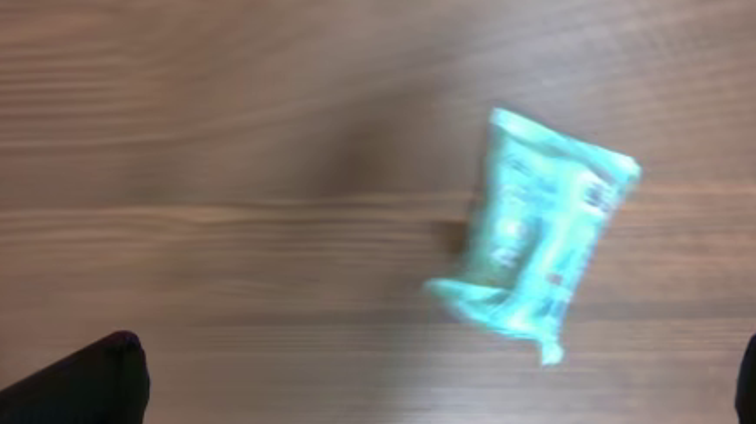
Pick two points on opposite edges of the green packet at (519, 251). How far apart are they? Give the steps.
Physical size ~ 11.9 cm
Edge pixels: (486, 329), (568, 137)
Apparent size = sqrt((568 - 486)**2 + (329 - 137)**2) = 209 px
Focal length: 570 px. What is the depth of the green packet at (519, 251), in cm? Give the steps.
Distance = focal length * physical size / apparent size = 570 * 11.9 / 209 = 32.5 cm
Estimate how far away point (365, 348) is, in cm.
35.2
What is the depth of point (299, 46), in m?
0.333
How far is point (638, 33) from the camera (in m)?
0.323
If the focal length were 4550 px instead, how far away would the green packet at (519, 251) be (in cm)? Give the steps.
Distance = focal length * physical size / apparent size = 4550 * 11.9 / 209 = 259.1 cm
